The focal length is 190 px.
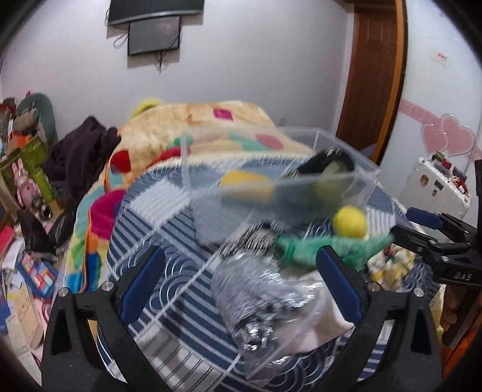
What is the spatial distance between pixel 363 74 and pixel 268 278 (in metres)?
2.350

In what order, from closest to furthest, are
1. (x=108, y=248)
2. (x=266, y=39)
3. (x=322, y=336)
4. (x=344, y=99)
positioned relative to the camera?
(x=322, y=336) < (x=108, y=248) < (x=266, y=39) < (x=344, y=99)

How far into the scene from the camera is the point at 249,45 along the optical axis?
119.4 centimetres

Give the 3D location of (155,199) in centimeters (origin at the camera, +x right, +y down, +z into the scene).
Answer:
(-11.8, 0.6, 23.6)

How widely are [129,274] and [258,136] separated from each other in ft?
0.938

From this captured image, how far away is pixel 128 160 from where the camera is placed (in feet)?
1.695

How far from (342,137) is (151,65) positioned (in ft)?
7.272

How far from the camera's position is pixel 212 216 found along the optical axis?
0.539 feet

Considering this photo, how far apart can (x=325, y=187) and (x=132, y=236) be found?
222 mm

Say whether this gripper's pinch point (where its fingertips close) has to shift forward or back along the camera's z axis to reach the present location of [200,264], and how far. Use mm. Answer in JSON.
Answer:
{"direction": "forward", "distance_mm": 39}

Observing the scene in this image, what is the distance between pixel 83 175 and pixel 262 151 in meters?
0.585

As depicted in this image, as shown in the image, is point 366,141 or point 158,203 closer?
point 158,203

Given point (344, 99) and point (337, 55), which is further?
point (344, 99)

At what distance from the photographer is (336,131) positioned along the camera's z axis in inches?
82.15

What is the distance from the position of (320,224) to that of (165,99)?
1.477 m

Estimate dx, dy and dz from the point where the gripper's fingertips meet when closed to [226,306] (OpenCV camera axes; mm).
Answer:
(-10, 43, -19)

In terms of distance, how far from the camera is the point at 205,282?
0.506 feet

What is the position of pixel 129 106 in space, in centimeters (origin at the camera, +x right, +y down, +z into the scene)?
(-88.3, -69.3, 114.3)

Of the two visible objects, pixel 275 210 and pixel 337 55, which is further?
pixel 337 55

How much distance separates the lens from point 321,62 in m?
1.499

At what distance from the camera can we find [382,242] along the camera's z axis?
12.2 centimetres

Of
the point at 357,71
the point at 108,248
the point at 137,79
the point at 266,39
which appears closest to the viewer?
the point at 108,248

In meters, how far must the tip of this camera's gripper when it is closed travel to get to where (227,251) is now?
0.060

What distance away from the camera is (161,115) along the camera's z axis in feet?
2.154

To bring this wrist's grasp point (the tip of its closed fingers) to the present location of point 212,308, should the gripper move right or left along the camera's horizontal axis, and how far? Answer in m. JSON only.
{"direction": "left", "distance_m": 0.025}

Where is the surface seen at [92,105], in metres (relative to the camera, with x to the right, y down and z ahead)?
(-1.163, -0.699, 0.977)

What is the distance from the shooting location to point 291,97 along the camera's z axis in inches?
65.79
